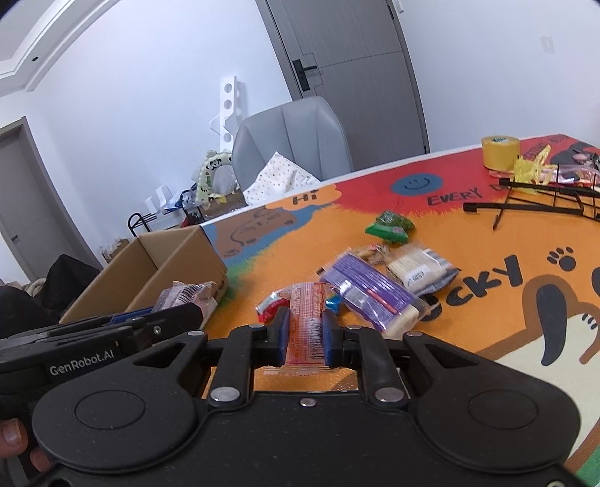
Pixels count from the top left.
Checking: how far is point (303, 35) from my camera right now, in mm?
Maybe 1490 mm.

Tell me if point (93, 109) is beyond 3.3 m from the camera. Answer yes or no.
no

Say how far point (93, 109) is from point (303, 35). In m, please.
About 1.810 m.

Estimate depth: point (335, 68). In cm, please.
It's roughly 162.4 cm from the lens.

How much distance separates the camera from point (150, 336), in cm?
The camera is 12.3 cm from point (150, 336).

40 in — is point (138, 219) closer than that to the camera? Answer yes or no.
no

